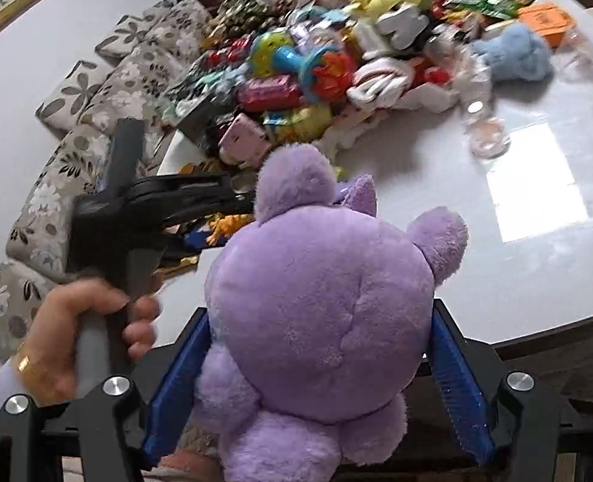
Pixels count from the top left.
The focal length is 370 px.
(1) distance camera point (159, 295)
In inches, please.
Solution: About 19.2in.
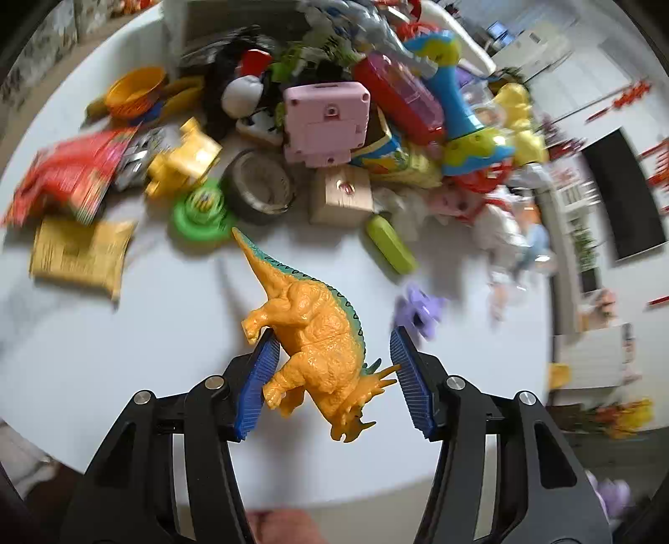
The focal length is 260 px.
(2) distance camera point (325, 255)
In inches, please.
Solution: About 6.3in.
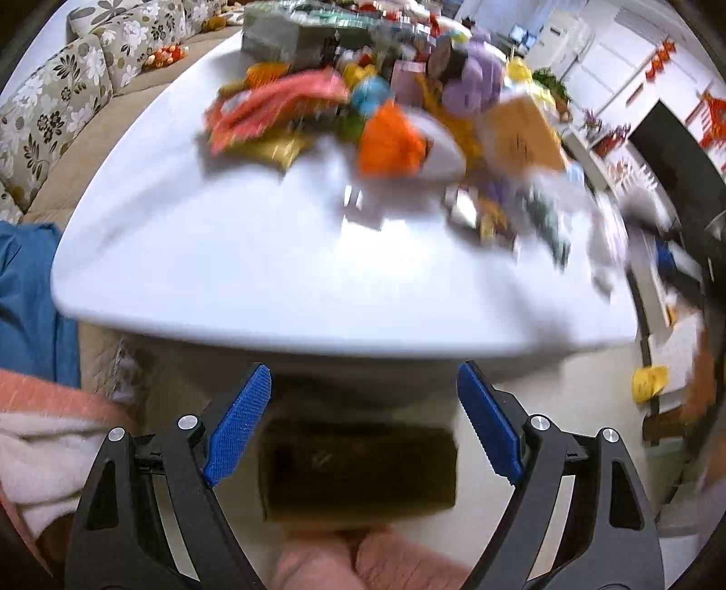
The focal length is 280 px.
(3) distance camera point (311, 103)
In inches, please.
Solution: About 8.0in.
